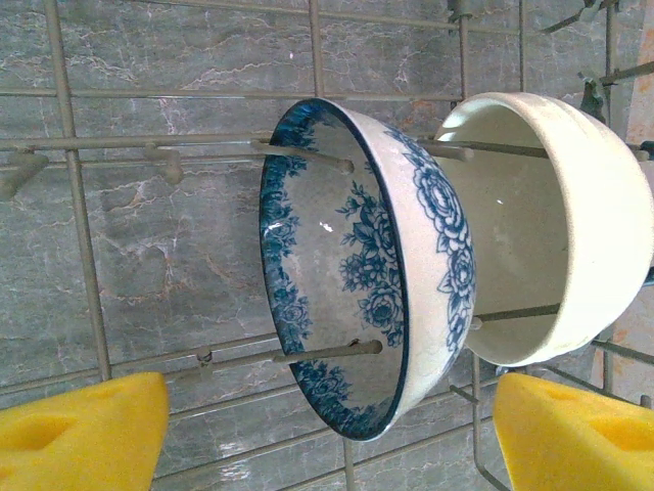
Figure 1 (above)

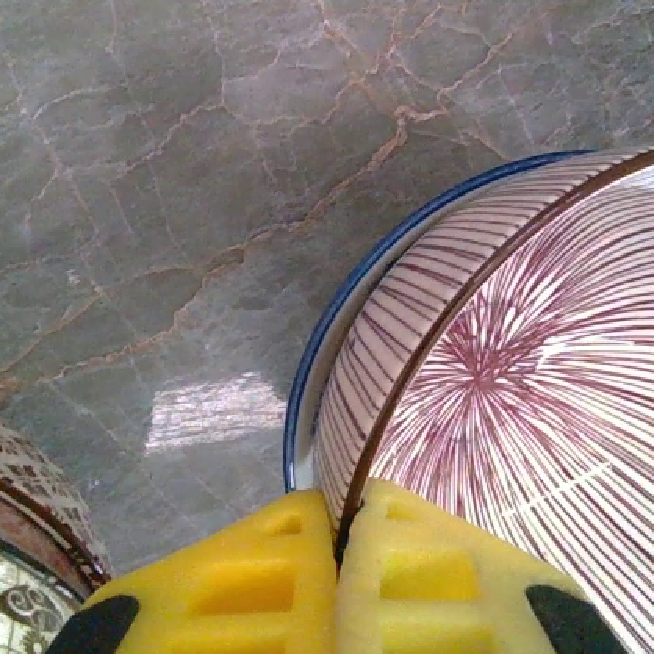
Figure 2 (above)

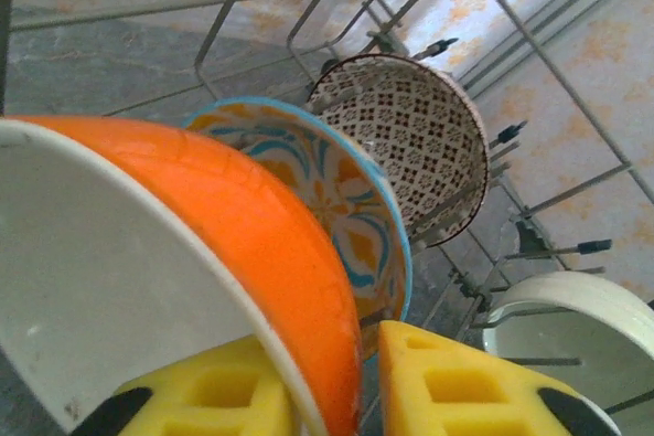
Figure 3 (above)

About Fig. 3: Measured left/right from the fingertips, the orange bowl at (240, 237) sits 16 mm left.
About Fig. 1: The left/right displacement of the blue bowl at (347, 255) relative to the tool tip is 7 mm right.
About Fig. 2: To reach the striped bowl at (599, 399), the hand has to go right.
